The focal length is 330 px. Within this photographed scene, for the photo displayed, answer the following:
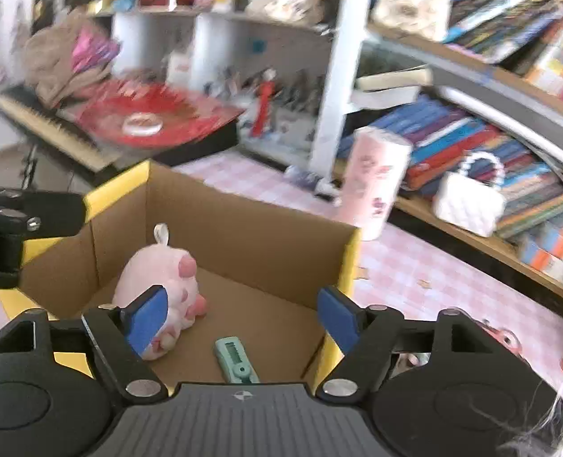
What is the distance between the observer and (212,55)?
80.5cm

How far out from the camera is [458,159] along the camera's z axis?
549 mm

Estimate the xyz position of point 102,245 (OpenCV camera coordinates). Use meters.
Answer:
(-0.180, 0.019, 0.304)

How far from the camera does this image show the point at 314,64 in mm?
834

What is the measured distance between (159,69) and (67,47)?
1.201 ft

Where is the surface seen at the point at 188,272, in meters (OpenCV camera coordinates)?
(-0.079, 0.039, 0.280)

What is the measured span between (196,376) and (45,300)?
0.154 meters

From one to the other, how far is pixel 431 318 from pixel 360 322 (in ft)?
1.212

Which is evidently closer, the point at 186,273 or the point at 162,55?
the point at 186,273

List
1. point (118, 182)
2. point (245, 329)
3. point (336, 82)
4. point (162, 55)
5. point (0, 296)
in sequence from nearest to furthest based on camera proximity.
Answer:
point (0, 296) < point (118, 182) < point (245, 329) < point (336, 82) < point (162, 55)

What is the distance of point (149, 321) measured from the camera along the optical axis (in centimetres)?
10.5

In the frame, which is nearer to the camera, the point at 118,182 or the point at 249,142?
the point at 118,182

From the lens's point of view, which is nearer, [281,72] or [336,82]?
[336,82]

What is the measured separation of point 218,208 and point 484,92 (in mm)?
568

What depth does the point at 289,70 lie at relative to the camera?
0.873m

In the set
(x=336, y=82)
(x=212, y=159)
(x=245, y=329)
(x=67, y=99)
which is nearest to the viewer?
(x=245, y=329)

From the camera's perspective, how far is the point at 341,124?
59.8 centimetres

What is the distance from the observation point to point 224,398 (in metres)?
0.054

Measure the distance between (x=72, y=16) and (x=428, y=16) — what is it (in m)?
1.145

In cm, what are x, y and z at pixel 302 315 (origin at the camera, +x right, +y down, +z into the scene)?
(2.5, 9.7, 36.5)

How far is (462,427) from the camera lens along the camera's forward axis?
44mm

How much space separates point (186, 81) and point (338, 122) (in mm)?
479

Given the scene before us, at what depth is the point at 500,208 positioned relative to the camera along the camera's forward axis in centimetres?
51.6
